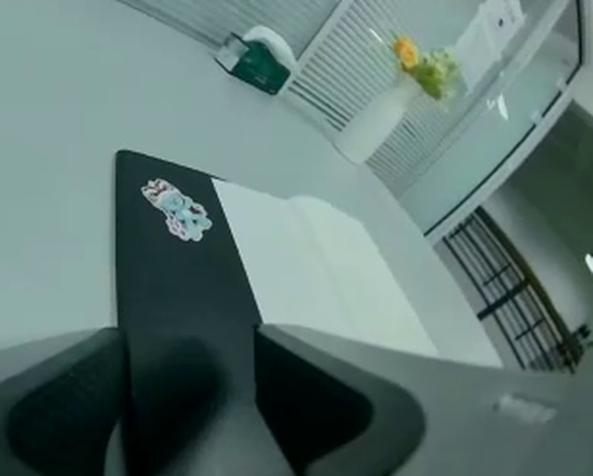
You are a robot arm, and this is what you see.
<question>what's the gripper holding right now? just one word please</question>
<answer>nothing</answer>
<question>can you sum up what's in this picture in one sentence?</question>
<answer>a tilted view past open gripper fingers of a pale table with a flat black item with a sticker on it, a white sheet or cloth, a green box and a white vase of flowers.</answer>
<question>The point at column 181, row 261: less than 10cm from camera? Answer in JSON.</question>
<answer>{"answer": false}</answer>
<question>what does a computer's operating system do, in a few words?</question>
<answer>manages hardware and runs programs</answer>
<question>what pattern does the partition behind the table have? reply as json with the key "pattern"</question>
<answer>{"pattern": "stripes"}</answer>
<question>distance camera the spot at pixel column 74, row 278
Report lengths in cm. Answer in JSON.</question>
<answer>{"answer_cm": 9.6}</answer>
